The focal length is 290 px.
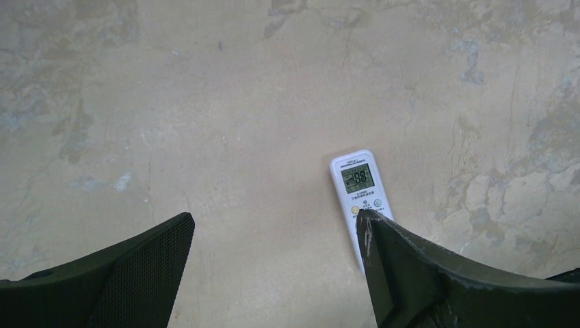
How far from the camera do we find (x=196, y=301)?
1.048 feet

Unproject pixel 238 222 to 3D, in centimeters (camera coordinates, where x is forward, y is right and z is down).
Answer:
(32.8, -6.3, 6.2)

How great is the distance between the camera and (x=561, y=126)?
34.4 centimetres

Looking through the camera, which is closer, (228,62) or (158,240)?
(158,240)

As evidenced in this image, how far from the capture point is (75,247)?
0.322 metres

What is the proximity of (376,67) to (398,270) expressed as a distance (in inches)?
11.71

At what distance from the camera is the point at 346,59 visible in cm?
34.6

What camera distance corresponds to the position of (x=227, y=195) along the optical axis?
1.082 ft

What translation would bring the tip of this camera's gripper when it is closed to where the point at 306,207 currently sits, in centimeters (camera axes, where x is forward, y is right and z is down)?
(18.2, 2.2, 2.1)

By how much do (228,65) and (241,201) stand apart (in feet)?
0.522

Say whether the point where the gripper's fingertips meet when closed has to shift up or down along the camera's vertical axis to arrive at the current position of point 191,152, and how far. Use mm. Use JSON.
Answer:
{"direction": "up", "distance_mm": 41}

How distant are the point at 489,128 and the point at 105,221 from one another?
17.83 inches

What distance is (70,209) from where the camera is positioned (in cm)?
32.5

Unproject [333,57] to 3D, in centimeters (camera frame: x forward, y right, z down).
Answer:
(34.6, 4.6, -12.9)

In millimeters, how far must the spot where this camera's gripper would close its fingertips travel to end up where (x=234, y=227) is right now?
193

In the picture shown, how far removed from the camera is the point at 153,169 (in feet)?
1.086

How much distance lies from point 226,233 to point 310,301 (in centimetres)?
11.9

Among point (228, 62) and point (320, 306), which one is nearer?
point (320, 306)

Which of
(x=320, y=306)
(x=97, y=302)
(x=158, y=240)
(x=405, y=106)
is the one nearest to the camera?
(x=97, y=302)

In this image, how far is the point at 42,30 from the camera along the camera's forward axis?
1.123 feet

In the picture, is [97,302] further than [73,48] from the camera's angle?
No

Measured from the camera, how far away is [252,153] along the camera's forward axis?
335 mm

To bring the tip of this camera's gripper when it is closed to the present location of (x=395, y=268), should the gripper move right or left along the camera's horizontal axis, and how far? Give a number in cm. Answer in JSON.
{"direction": "right", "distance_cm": 4.3}

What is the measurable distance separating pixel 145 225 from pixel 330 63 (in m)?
0.281

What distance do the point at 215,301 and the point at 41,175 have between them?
24.3cm

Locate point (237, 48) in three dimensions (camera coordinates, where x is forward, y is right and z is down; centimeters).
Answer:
(34.5, -6.7, -14.0)

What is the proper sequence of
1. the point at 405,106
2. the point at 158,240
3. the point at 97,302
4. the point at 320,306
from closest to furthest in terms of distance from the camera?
the point at 97,302, the point at 158,240, the point at 320,306, the point at 405,106
